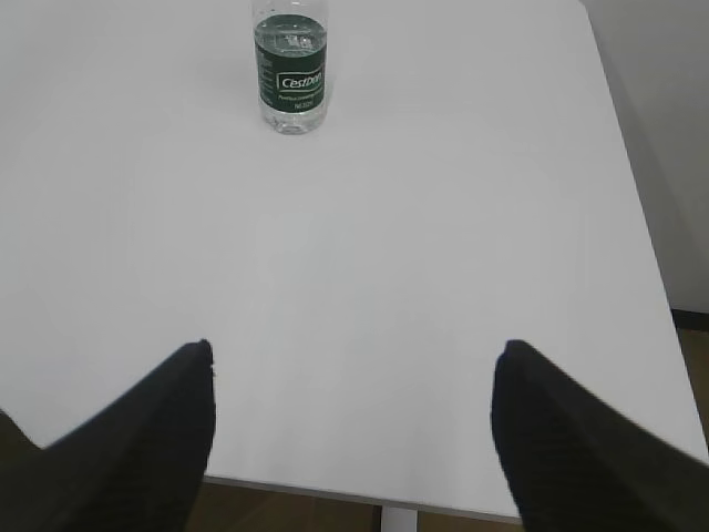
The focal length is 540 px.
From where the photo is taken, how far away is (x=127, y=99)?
50.0 centimetres

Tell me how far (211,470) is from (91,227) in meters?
0.208

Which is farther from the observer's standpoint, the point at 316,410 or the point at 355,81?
the point at 355,81

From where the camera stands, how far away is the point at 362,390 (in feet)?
1.148

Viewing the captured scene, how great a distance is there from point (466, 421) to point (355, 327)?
0.095m

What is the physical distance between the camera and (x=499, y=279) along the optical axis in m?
0.410

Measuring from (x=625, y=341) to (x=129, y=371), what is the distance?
1.102ft

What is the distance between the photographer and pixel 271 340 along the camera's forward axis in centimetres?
36.6

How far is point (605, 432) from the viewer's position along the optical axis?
81 millimetres

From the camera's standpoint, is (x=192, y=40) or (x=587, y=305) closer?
(x=587, y=305)

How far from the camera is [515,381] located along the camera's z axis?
0.105m

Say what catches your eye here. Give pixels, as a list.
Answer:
- water bottle (291, 72)

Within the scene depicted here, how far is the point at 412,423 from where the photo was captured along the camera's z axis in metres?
0.340

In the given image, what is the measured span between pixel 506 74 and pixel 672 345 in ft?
1.024

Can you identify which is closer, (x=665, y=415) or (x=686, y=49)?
(x=665, y=415)

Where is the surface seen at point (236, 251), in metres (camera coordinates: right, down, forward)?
(-0.091, 0.004, 0.408)

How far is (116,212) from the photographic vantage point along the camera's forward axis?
0.422m

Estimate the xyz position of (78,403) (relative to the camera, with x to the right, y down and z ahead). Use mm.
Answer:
(-169, 96, 332)
